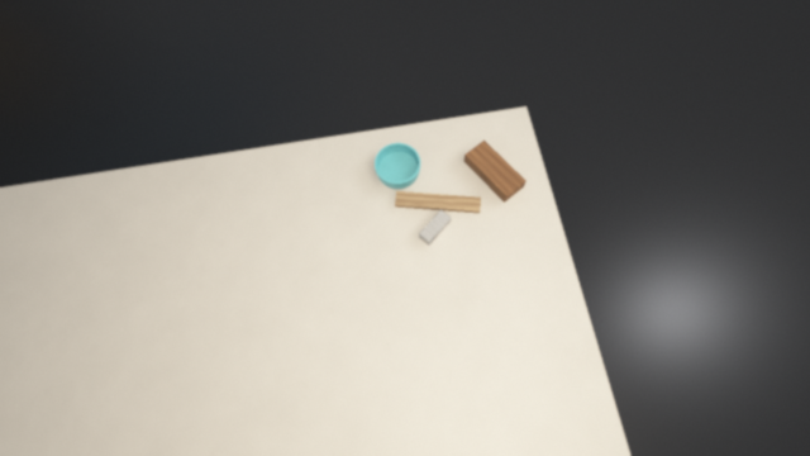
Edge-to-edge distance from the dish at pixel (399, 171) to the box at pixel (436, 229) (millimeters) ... 63mm
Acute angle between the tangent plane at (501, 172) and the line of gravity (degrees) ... 90 deg
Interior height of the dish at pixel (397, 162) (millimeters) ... 19mm
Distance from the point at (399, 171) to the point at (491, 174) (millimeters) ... 140mm
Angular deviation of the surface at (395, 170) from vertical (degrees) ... 90 deg
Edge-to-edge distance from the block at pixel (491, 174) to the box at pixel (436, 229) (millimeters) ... 81mm
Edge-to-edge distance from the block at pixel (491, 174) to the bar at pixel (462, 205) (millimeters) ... 24mm
